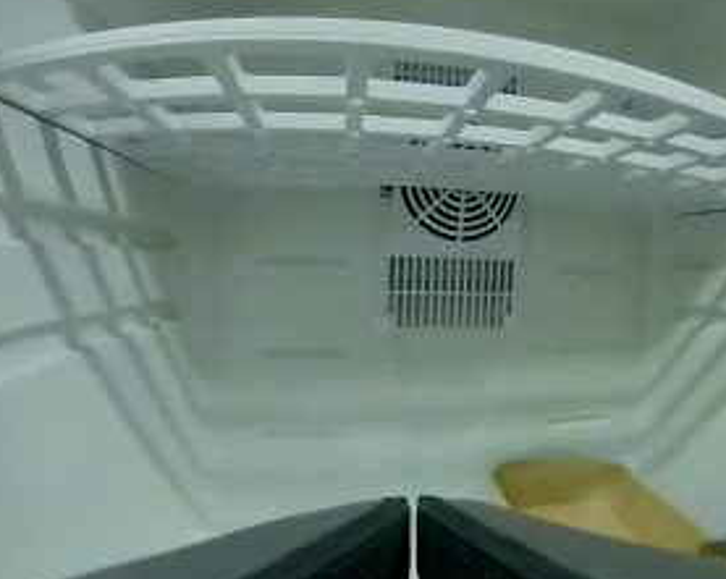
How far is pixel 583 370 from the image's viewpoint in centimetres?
27.7

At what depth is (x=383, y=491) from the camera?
0.914 ft

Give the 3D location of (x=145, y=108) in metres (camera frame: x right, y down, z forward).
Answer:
(-0.071, -0.058, 0.116)

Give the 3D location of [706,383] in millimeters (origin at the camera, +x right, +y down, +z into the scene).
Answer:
(243, 67, 218)

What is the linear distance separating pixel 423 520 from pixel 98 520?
0.465 feet

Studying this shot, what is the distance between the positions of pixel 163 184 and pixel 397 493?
10.40 inches

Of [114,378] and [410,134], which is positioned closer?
[410,134]

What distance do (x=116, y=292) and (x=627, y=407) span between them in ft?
1.20

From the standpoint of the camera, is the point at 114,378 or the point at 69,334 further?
the point at 114,378

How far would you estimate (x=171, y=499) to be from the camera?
0.21 m

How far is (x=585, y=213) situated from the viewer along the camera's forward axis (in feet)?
0.87

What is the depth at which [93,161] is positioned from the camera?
146mm

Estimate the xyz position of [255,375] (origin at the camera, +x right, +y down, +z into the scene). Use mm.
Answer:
(-74, 59, 266)

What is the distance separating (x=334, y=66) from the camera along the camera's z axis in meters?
0.25

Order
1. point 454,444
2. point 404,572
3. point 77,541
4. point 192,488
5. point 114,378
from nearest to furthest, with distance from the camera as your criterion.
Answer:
1. point 404,572
2. point 77,541
3. point 114,378
4. point 192,488
5. point 454,444

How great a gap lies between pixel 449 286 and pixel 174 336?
0.595 ft

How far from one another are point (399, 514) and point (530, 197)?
0.23m

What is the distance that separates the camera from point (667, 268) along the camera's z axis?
0.854 feet

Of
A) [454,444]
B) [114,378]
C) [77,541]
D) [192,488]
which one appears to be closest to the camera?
[77,541]

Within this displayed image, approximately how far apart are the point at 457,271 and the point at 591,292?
0.11m

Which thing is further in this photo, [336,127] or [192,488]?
[192,488]

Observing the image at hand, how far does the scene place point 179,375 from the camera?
23.8 cm

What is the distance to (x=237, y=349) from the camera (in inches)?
10.37
